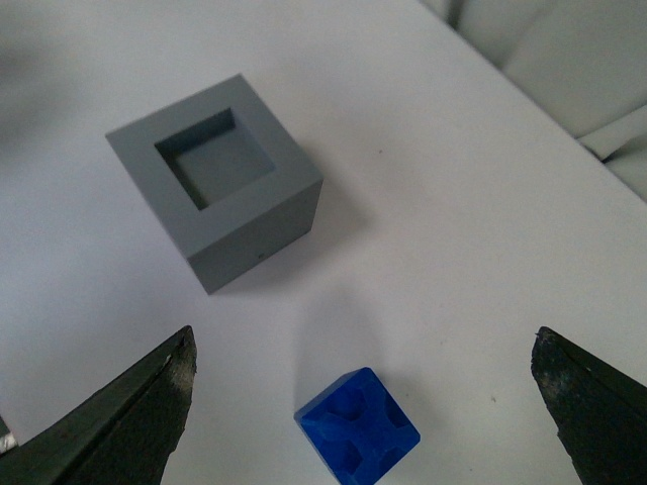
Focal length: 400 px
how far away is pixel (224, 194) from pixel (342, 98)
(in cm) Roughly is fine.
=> 19 cm.
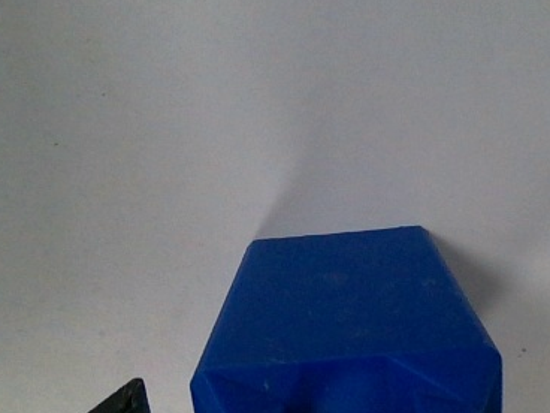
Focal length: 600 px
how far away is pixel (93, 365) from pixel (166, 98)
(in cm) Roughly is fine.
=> 7 cm.
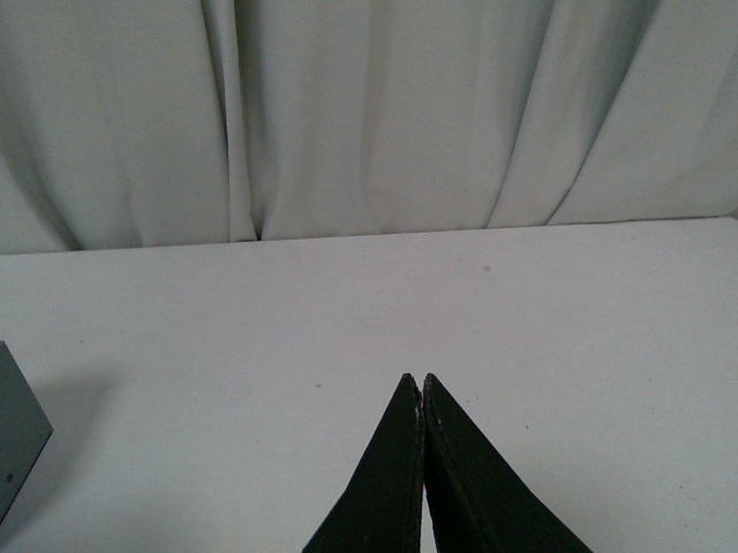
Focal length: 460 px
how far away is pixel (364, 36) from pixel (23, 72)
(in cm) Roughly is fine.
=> 31 cm.
